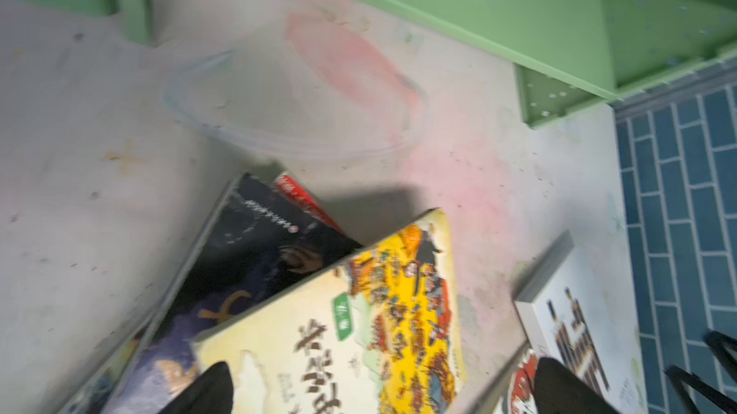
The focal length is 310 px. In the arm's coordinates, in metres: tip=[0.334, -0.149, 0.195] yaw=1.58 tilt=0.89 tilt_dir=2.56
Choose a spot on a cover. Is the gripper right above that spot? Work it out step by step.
Cover: at (343, 359)
Spot straight below the gripper: (281, 318)
Offset right in the picture ≈ 0.051 m
Offset up in the picture ≈ -0.032 m
Picture right, in the arm's axes = (cos(yaw), sin(yaw)) = (cos(1.58), sin(1.58)) = (-0.009, 1.000)
Picture up, in the arm's axes = (-sin(yaw), cos(yaw)) = (-1.000, -0.009)
Move = offset right · picture right + offset up · picture up = 0.051 · (-0.009, 1.000) + (-0.032) · (-1.000, -0.009) = (0.032, 0.051) m
New position = tip + move = (0.334, -0.149) + (0.032, 0.051) = (0.366, -0.098) m
Distance to move = √(0.032² + 0.051²) = 0.060 m
Lined up (within 0.02 m)? 0.060 ≥ 0.02, so no
